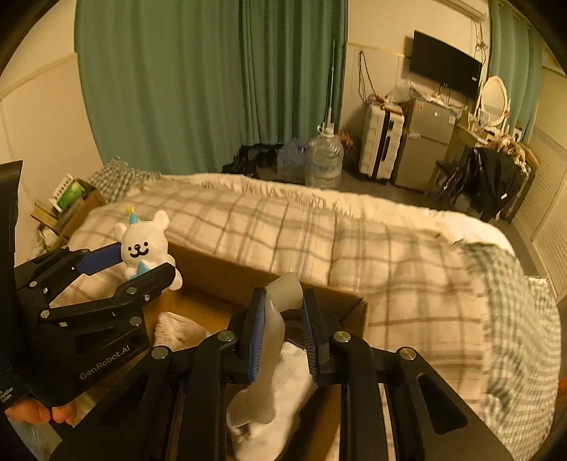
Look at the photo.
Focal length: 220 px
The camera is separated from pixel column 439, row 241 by 11.9 in.
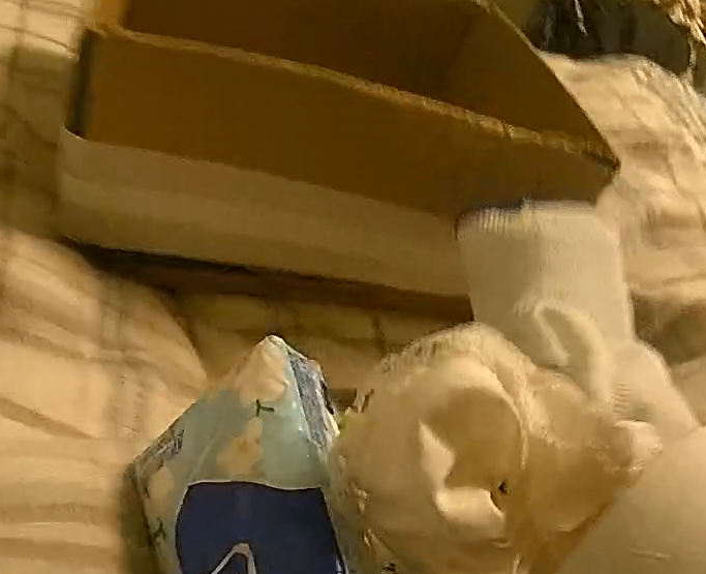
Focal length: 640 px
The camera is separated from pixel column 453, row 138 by 9.0 in.
